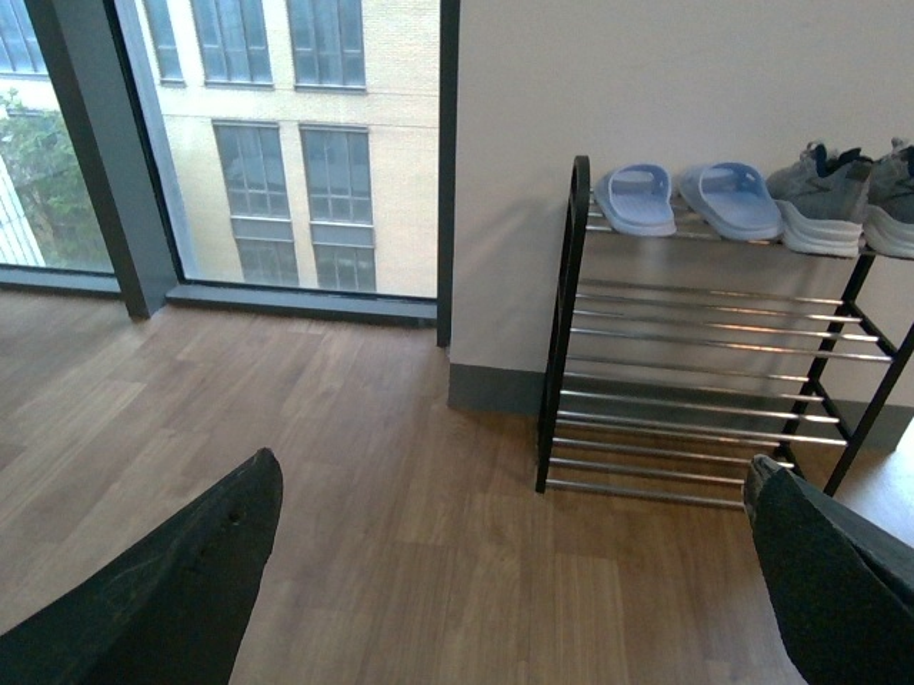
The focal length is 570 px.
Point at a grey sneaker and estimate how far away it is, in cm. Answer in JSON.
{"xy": [820, 193], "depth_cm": 73.9}
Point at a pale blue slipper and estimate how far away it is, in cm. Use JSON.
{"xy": [633, 193], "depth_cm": 88.1}
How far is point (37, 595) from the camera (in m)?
0.857
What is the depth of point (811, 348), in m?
1.042
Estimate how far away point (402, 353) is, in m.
1.435
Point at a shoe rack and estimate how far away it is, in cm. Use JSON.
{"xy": [620, 441], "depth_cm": 112.3}
